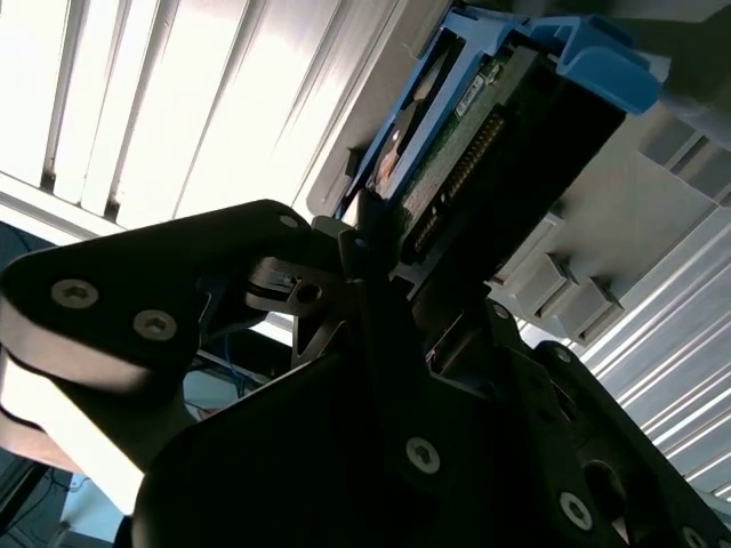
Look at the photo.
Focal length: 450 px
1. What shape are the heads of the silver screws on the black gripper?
Round
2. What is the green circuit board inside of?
A blue plastic frame
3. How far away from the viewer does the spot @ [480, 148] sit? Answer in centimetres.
10.2 centimeters.
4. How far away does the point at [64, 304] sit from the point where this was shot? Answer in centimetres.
6.8 centimeters.
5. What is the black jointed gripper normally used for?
Grasping and holding objects
